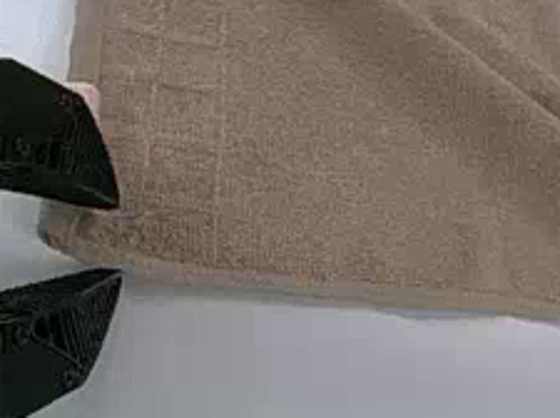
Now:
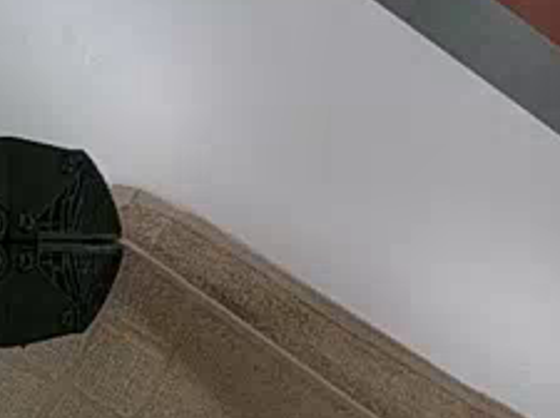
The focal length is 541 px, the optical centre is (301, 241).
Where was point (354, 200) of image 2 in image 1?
out of view
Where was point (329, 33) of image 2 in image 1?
out of view
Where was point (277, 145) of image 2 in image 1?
out of view
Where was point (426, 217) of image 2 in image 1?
out of view
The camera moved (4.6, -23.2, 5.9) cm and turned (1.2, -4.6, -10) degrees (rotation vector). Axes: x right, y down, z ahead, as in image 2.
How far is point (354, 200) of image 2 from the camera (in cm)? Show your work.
In image 1: out of view, so can't triangulate
Depth by eye ≈ 31.2 cm
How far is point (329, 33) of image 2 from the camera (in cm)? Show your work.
In image 1: out of view, so can't triangulate
Depth by eye ≈ 35.7 cm
